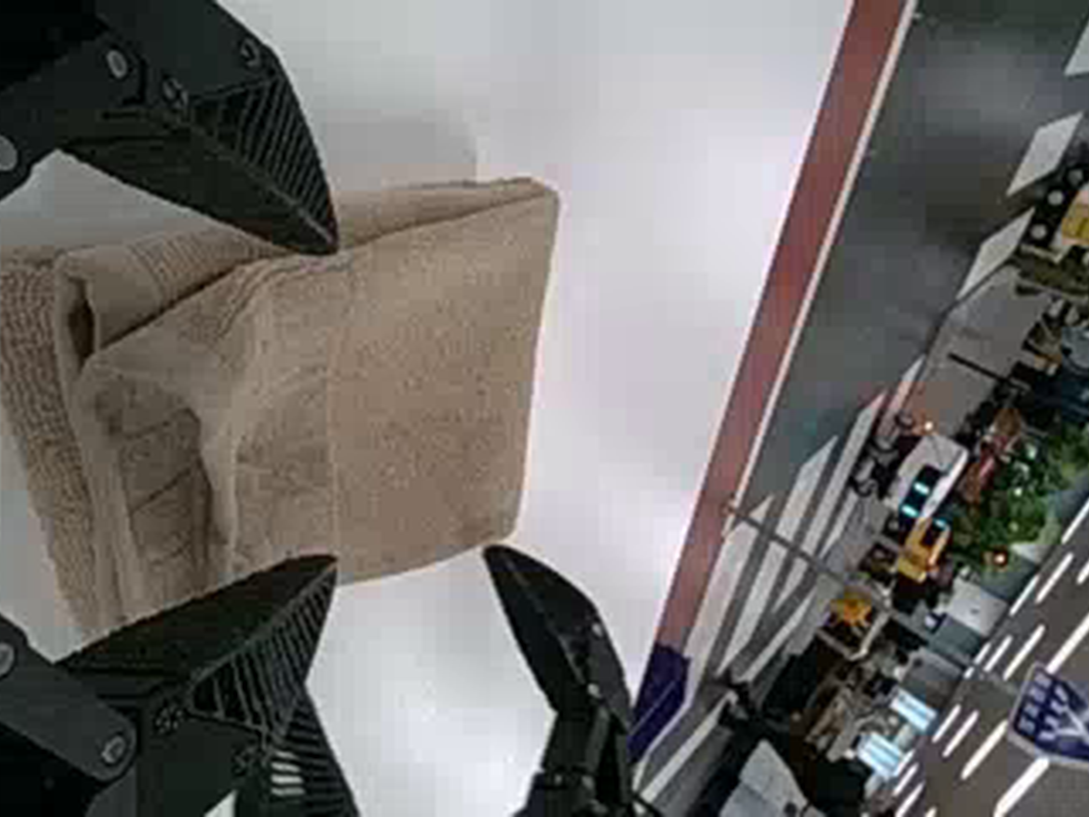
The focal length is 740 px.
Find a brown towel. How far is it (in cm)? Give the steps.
Pixel: (270, 399)
Edge pixels: (21, 449), (532, 366)
Apparent span = √((532 - 21)² + (449 - 366)²) = 518 px
Actual span ≈ 19.2 cm
Distance = focal length · actual span / apparent span = 740 · 19.2 / 518 = 27.4 cm
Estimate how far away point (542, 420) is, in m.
0.460
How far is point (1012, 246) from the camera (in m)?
6.872
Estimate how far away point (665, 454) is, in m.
0.646
